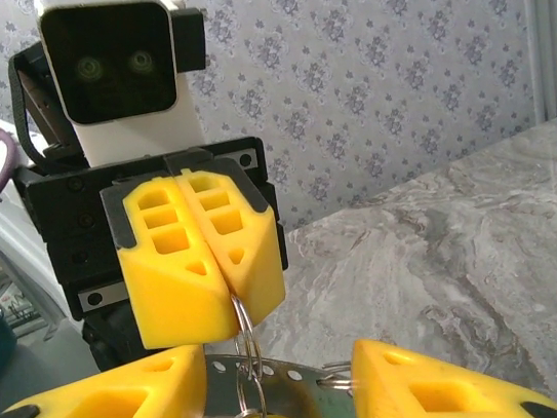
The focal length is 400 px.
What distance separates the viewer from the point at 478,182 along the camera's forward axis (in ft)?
2.091

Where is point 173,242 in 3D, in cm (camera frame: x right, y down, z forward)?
(-3.2, 1.0, 12.3)

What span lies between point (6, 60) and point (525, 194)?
2.577 ft

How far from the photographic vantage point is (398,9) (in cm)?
66.8

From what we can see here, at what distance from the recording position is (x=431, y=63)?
711mm

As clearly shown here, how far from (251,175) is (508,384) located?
144 millimetres

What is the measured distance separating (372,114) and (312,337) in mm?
430

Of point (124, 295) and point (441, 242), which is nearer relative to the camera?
point (124, 295)

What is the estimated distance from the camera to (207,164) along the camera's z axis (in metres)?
0.157

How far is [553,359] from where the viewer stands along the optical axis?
0.348m

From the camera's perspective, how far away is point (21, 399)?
1.888 feet

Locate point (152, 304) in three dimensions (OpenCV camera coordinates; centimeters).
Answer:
(-3.6, 2.7, 11.4)

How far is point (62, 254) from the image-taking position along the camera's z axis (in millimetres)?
158

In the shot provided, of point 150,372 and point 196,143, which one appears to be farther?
point 196,143

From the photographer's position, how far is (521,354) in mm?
362

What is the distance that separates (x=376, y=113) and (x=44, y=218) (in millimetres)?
660

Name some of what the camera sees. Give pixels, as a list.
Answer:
- keyring (245, 335)
- flat metal strip (293, 394)

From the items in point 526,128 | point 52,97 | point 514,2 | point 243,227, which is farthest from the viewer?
point 526,128
